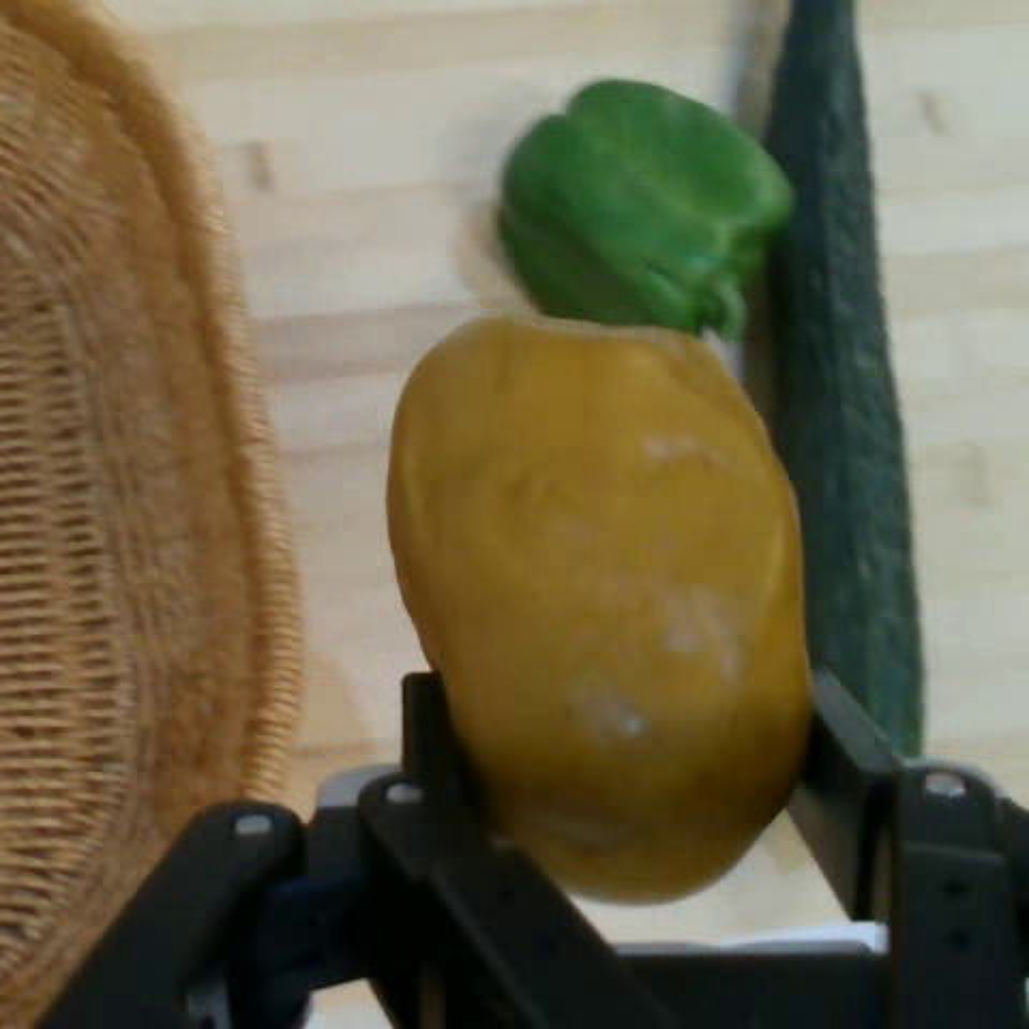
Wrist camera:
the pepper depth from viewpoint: 37.5 cm
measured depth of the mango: 15.0 cm
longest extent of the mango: 7.5 cm
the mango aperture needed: 4.9 cm
